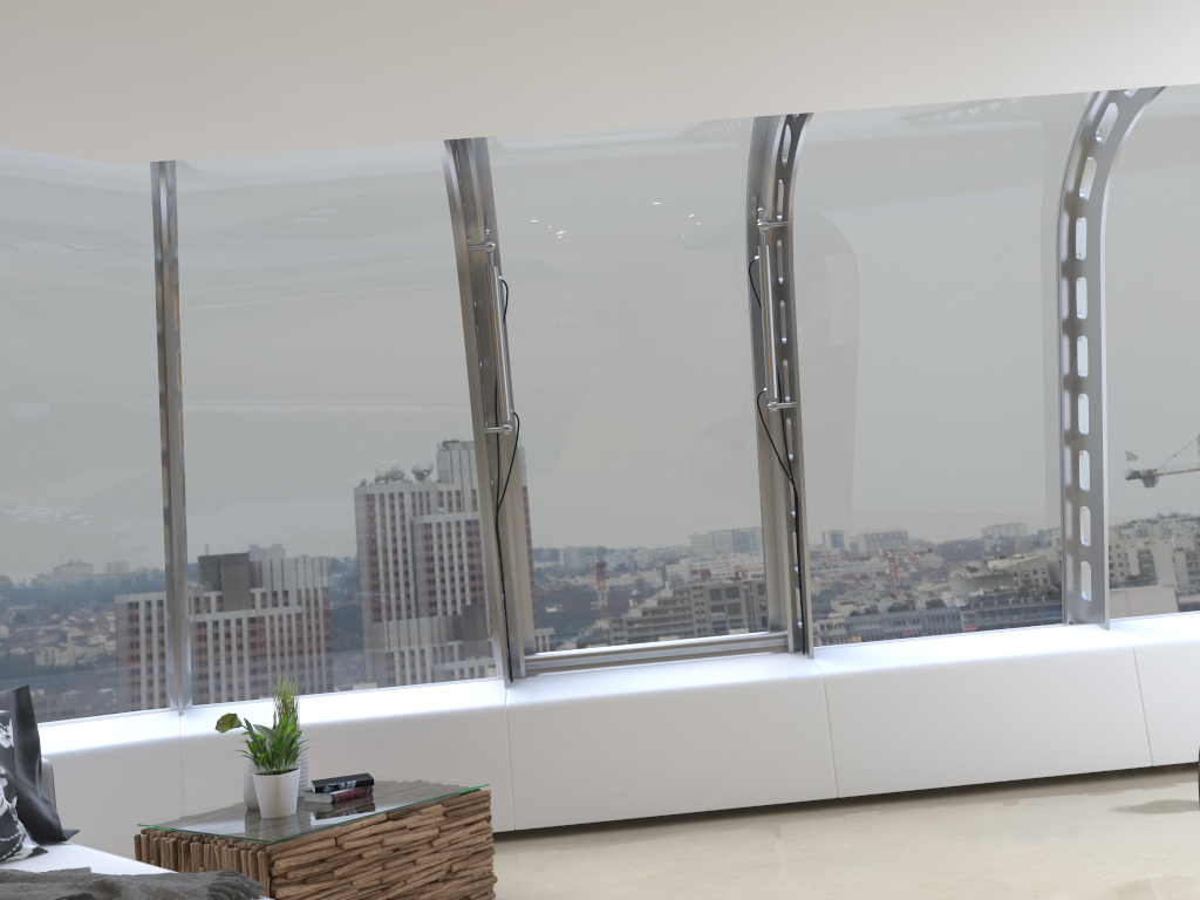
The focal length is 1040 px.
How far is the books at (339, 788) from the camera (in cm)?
401.2
